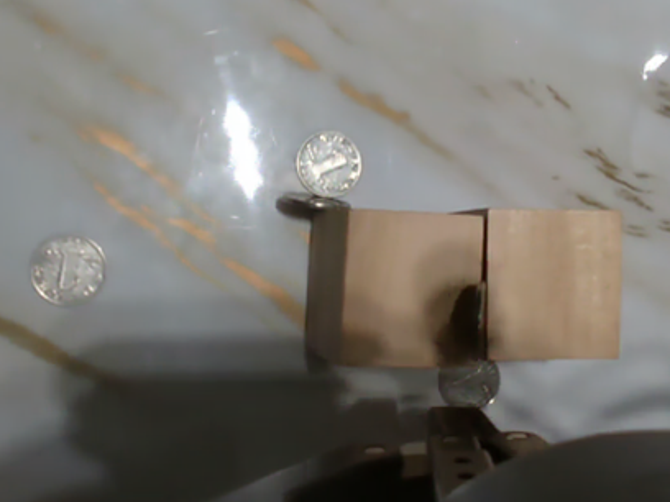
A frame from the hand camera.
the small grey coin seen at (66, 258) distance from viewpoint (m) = 0.26
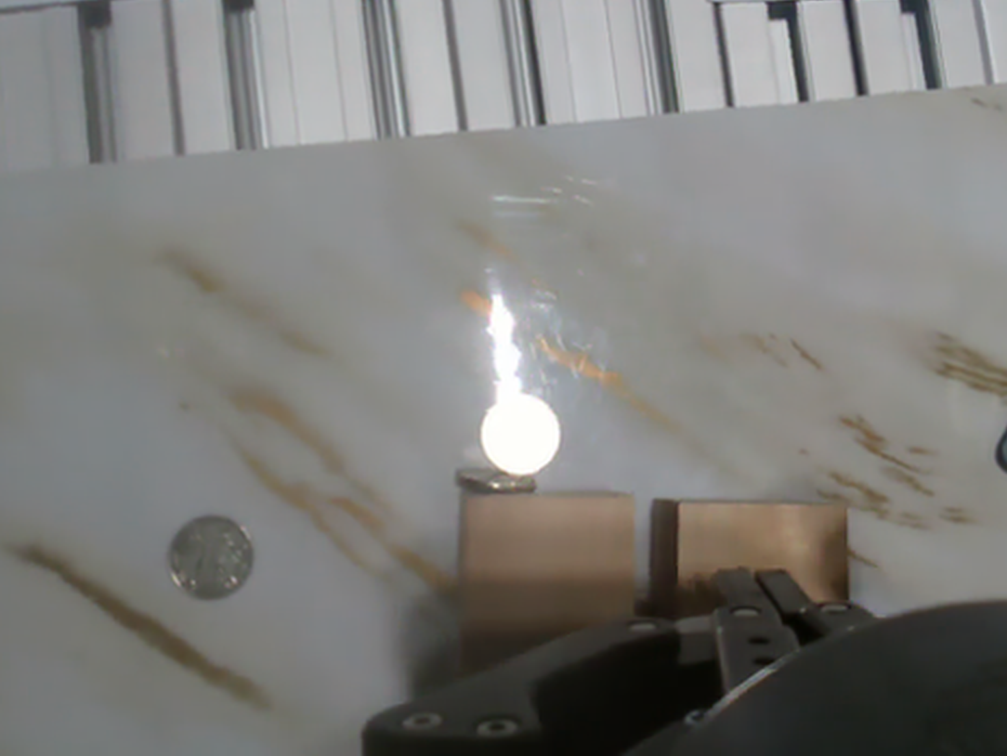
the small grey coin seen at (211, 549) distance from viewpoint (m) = 0.30
